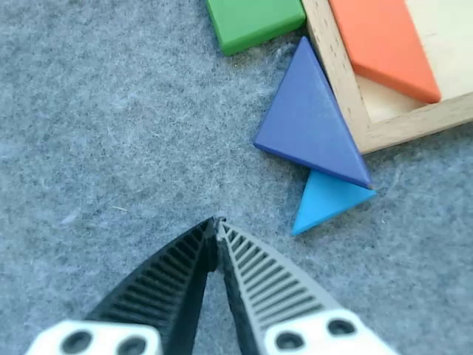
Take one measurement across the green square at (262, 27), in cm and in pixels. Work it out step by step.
Real size ≈ 3.3 cm
Edge pixels: (214, 27), (297, 27)
Apparent size = 297 − 214 = 83 px
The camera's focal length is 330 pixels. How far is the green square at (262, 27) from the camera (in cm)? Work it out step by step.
Distance = focal length × real size / apparent size = 330 × 3.3 / 83 = 13.1 cm
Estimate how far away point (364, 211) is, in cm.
12.8
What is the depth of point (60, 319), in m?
0.144
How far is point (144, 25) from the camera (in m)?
0.151
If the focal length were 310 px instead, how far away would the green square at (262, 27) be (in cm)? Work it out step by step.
Distance = focal length × real size / apparent size = 310 × 3.3 / 83 = 12.3 cm
